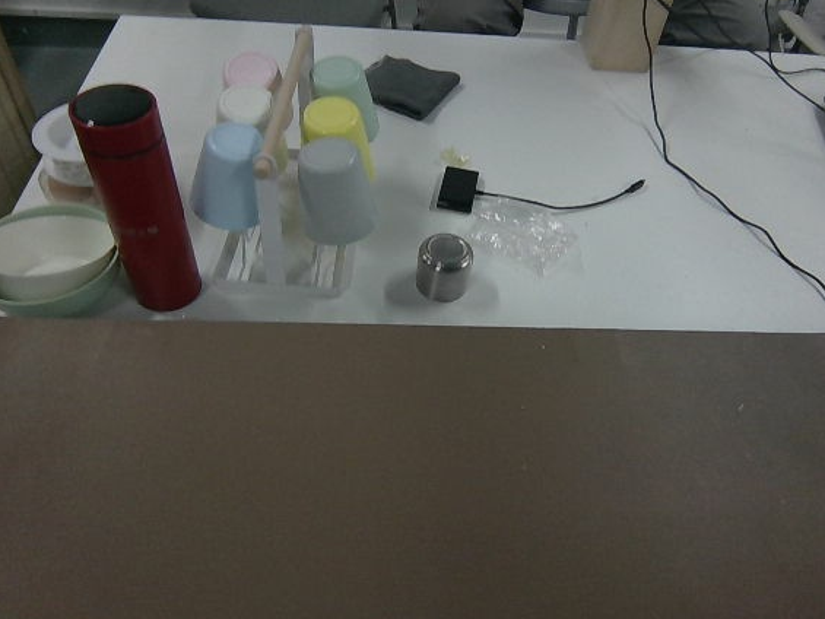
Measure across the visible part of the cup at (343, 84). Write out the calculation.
Physical size ≈ 8.3 cm
Edges: (317, 61), (376, 112)
Apparent size = √((376 − 317)² + (112 − 61)²) = 78 px
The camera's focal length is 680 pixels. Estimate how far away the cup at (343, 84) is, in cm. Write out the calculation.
Depth = focal length × physical size ÷ apparent size = 680 × 8.3 ÷ 78 = 72.4 cm
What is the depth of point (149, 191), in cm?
56.9
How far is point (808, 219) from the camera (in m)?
0.87
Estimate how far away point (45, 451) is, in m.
0.46
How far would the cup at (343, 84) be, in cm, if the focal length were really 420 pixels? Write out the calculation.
Depth = focal length × physical size ÷ apparent size = 420 × 8.3 ÷ 78 = 44.7 cm
